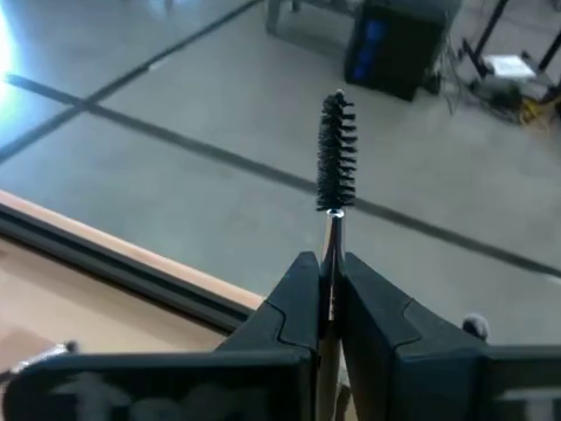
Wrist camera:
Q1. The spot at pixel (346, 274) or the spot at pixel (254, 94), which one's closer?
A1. the spot at pixel (346, 274)

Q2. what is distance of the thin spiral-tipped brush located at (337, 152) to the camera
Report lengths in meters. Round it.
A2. about 0.1 metres

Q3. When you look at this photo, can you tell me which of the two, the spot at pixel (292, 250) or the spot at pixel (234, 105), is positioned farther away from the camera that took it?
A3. the spot at pixel (234, 105)

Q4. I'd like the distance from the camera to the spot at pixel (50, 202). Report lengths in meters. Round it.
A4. about 1.4 metres

